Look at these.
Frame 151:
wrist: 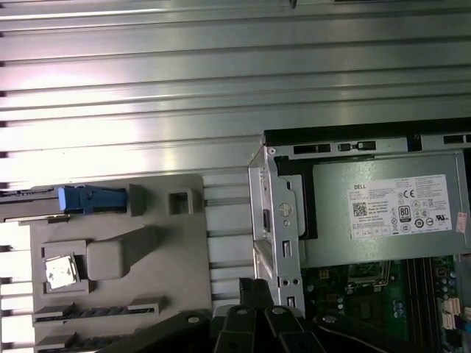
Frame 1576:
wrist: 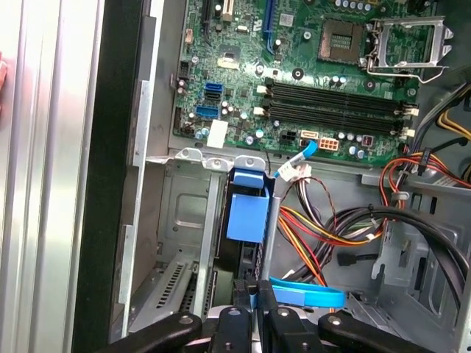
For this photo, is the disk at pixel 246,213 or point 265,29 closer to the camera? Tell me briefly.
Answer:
The disk at pixel 246,213 is nearer the lens.
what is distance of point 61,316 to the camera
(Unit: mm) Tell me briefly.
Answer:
Estimated at 336 mm.
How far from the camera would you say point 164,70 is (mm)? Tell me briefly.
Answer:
I'd estimate 249 mm.
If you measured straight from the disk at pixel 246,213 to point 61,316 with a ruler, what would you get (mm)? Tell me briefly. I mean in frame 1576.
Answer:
I'd say 305 mm.
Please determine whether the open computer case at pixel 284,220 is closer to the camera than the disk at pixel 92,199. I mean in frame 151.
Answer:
yes
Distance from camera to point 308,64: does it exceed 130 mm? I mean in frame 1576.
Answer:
yes
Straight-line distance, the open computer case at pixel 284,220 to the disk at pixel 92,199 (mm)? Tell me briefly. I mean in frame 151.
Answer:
Somewhere around 162 mm.
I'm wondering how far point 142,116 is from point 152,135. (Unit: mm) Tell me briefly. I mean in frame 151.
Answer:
About 28 mm, straight-line.
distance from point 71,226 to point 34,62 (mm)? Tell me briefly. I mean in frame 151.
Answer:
That's roughly 220 mm.
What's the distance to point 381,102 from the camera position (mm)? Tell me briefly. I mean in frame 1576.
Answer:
291 mm from the camera.
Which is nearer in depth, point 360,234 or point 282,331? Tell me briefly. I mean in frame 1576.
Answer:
It's point 282,331.
